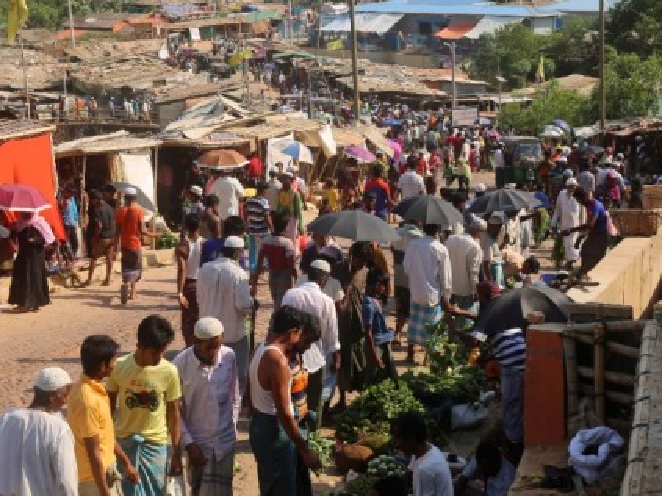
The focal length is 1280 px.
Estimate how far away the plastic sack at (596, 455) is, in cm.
645.1
